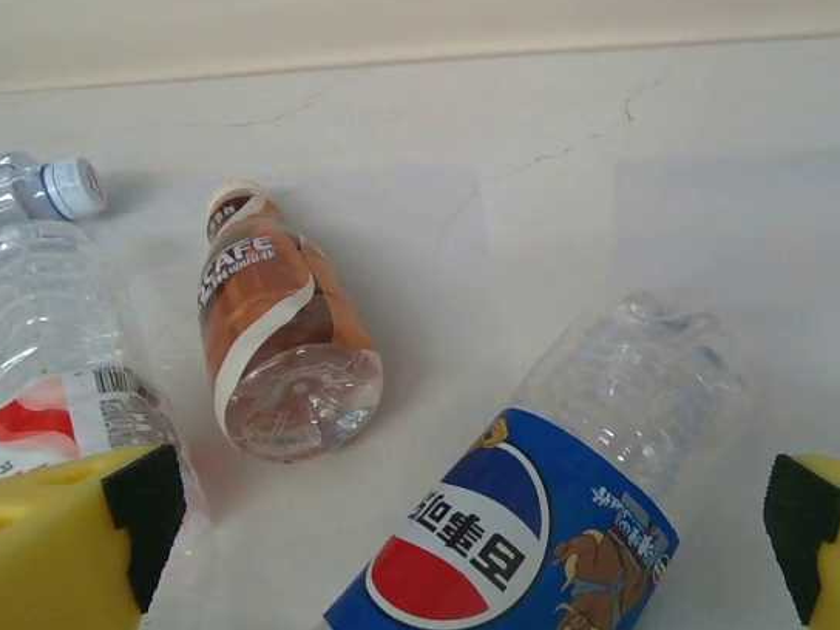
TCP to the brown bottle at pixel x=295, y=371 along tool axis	93mm
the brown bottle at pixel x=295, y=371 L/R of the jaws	Left
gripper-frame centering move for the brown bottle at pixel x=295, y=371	Left 59mm and down 50mm
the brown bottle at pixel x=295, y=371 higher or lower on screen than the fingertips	Higher
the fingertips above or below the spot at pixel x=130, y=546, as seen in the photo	Above
